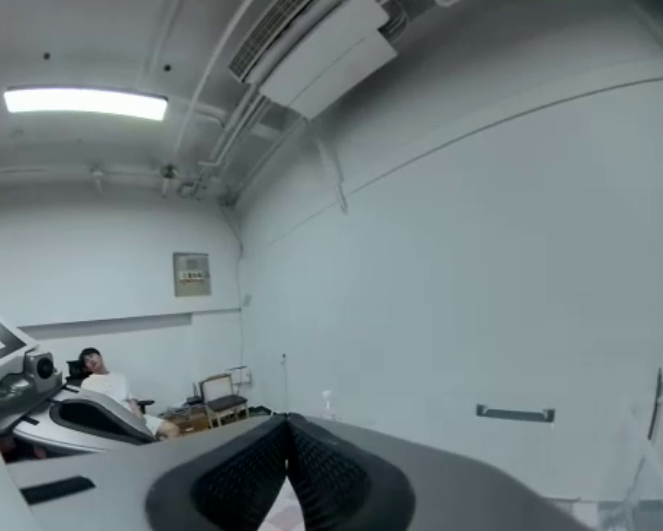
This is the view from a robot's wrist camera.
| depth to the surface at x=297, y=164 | 7 feet |
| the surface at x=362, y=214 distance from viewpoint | 5 feet |
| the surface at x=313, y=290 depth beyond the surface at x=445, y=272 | 2 feet |
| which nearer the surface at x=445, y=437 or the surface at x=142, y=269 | the surface at x=445, y=437 |
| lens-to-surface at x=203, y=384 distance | 6 feet |
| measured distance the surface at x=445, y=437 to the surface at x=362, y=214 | 5 feet |
